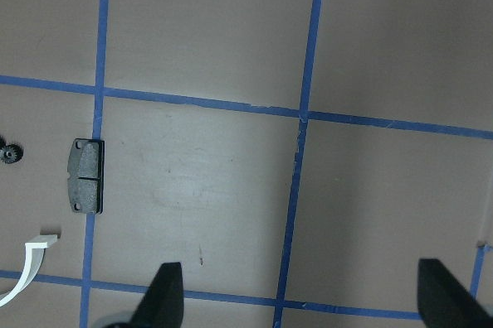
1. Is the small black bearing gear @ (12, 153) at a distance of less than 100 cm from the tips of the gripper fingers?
Yes.
